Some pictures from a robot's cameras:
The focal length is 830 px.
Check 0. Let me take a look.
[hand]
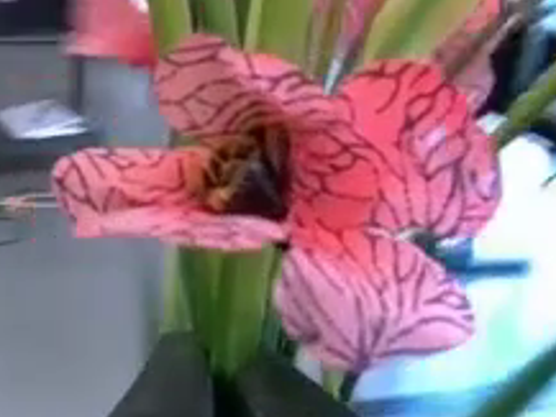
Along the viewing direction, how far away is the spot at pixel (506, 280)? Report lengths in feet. Depth: 9.4 feet.
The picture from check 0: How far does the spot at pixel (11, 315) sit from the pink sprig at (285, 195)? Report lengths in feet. ~7.4 feet
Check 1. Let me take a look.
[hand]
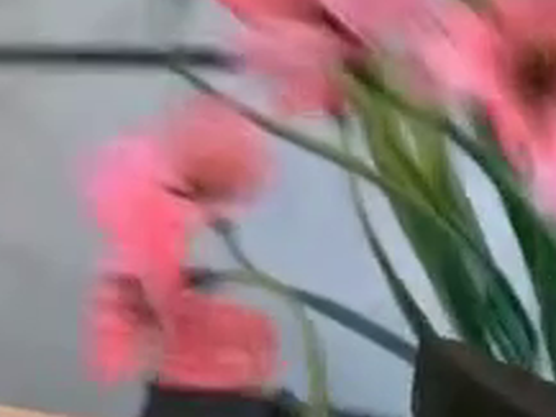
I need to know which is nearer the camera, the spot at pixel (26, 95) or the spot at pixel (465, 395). I'd say the spot at pixel (465, 395).
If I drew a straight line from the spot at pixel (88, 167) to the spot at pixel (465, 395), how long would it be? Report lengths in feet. ~5.4 feet
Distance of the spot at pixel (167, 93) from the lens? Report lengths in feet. Approximately 5.9 feet.
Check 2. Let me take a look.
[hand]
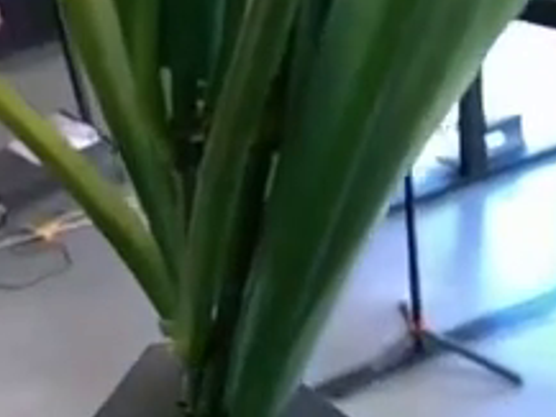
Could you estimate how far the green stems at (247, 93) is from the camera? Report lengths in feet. Somewhere near 0.3 feet.
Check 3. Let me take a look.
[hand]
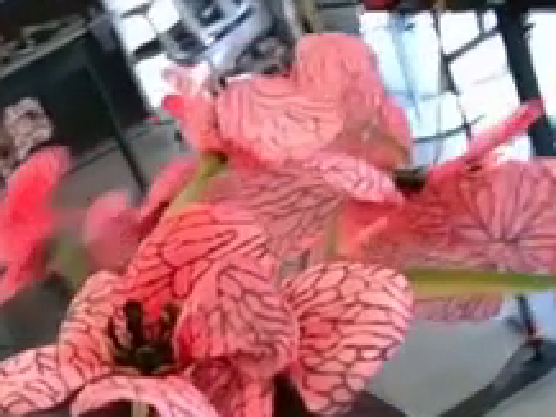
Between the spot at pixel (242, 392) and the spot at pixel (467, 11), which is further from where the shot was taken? The spot at pixel (467, 11).
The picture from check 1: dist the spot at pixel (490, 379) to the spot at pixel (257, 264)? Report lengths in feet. I get 4.7 feet.
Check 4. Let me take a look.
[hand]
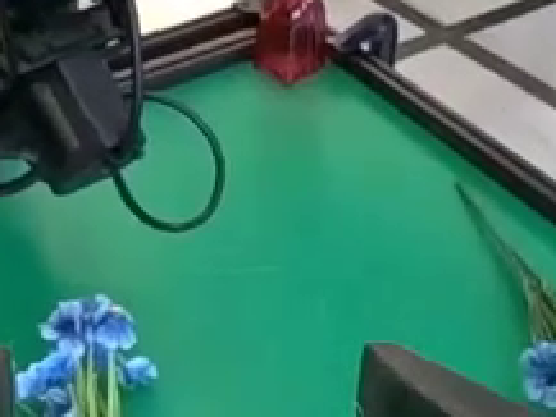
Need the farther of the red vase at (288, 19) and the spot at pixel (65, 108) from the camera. The red vase at (288, 19) lies farther out.
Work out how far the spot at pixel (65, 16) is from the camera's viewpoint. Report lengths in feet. About 1.4 feet.
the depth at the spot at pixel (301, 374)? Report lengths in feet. I'd estimate 1.8 feet.
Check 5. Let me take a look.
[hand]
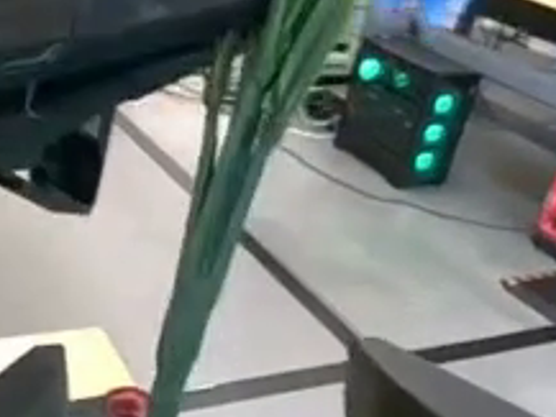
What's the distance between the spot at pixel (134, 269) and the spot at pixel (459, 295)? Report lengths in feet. ~3.4 feet
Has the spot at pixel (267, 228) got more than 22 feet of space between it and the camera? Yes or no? No
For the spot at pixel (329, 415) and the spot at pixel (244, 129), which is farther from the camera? It would be the spot at pixel (329, 415).
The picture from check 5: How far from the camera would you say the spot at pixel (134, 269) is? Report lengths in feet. Maybe 8.1 feet.
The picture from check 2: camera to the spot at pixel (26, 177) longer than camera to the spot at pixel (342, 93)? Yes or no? Yes
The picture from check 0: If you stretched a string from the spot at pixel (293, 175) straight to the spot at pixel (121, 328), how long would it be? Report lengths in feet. Somewhere around 7.3 feet.
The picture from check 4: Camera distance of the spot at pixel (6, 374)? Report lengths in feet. I'd say 0.3 feet.
